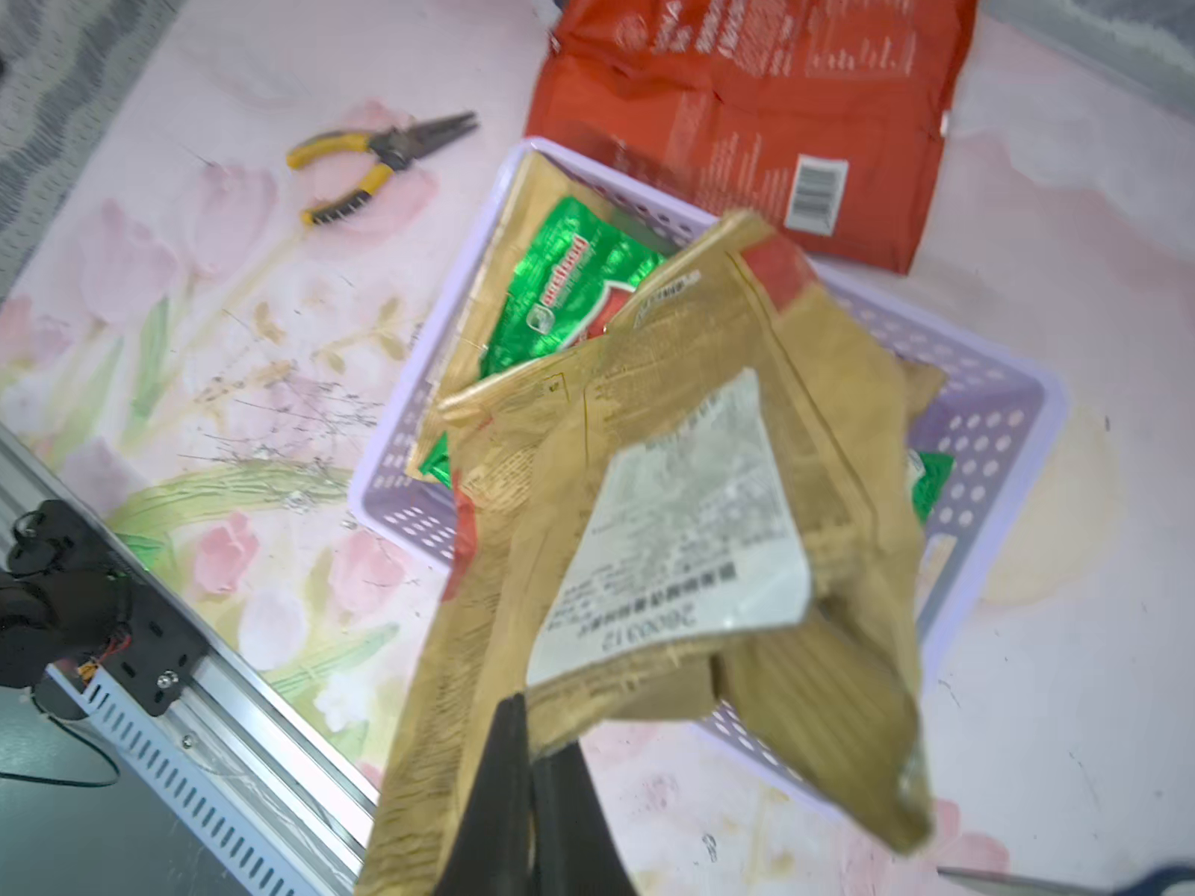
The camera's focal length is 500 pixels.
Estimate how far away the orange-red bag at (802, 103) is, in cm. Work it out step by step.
Real size ≈ 27.5 cm
Opposite edges: (552, 41), (943, 138)
Size in the image = √((943 - 552)² + (138 - 41)²) = 403 px
Depth = focal length · real size / size in the image = 500 · 27.5 / 403 = 34.1 cm
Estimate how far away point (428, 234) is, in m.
0.41
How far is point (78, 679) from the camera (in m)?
0.44
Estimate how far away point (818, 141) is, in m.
0.35
